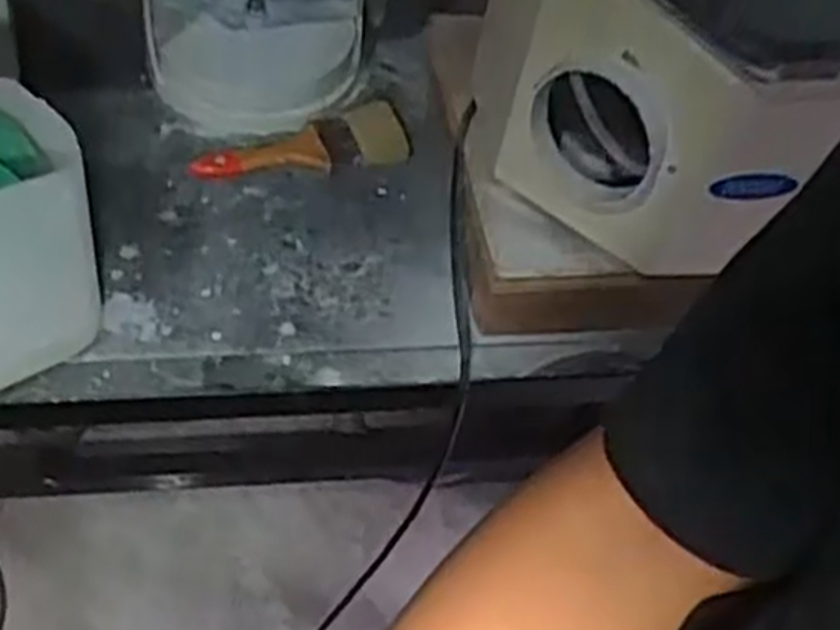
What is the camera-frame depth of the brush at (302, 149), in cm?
99.1
